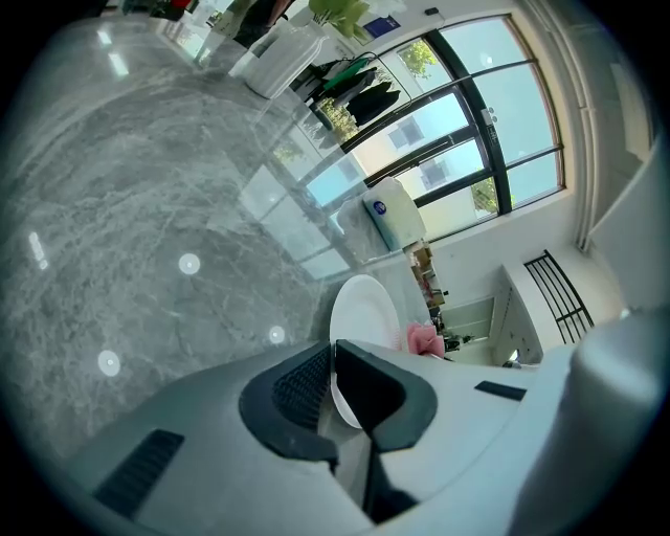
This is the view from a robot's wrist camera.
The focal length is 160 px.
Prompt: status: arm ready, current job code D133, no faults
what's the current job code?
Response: D133

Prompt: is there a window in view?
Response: yes, a big one with dark frames

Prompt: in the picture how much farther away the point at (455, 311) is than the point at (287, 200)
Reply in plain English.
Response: Seen from the camera, the point at (455, 311) lies further off than the point at (287, 200) by about 160.8 in.

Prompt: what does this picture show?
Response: it's a tilted fisheye view from a gripper at a glossy grey marbled surface, with a white plate by its fingers and a bright room behind.

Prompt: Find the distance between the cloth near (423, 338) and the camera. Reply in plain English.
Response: The scene depth at the cloth near (423, 338) is 6.4 in.

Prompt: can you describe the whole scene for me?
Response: a gripper with black fingertips is holding or touching a white plate at the edge of a shiny grey marbled surface. a white vase with green leaves and a pale package sit further along it. behind that there's a big dark-framed window, some dark clothes hanging up, and white walls.

